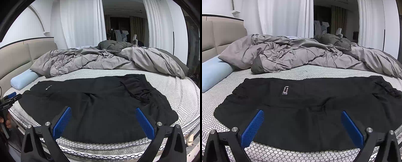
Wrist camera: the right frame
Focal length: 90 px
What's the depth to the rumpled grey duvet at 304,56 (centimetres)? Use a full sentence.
The rumpled grey duvet at 304,56 appears at a camera distance of 82.1 cm.

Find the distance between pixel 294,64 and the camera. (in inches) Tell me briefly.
The z-distance from the camera to pixel 294,64 is 31.2 in.

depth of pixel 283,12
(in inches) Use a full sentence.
In this image, the depth of pixel 283,12 is roughly 55.4 in.

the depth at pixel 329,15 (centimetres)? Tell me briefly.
The distance from the camera to pixel 329,15 is 325.1 cm.

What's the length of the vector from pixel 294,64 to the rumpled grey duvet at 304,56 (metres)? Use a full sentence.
The actual distance between pixel 294,64 and the rumpled grey duvet at 304,56 is close to 0.124 m.

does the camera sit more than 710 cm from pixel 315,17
No.

